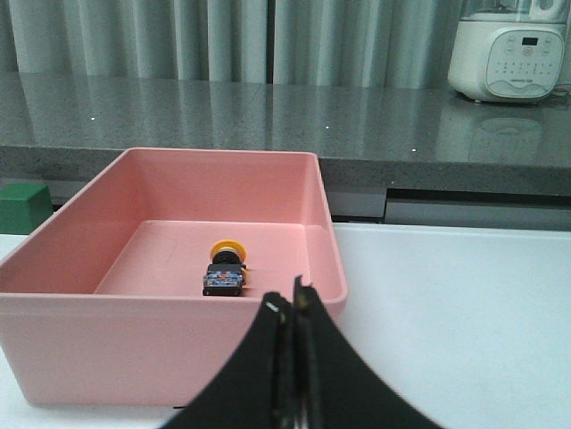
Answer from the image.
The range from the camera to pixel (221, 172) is 56cm.
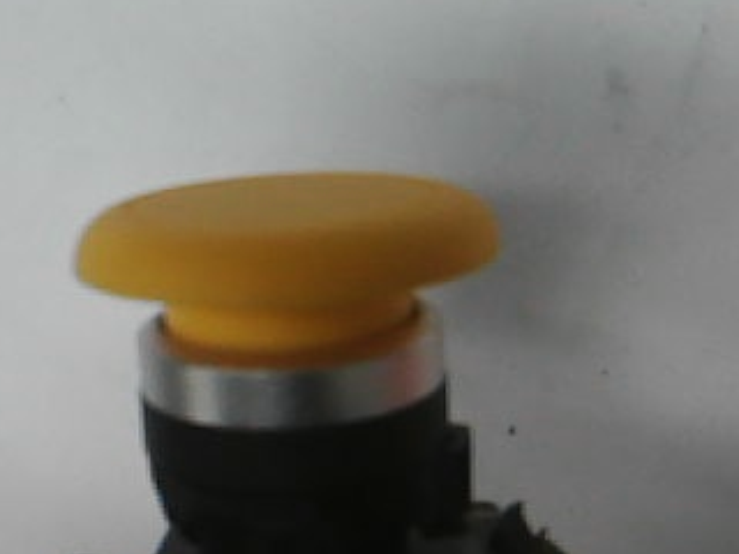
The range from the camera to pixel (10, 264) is 19cm.
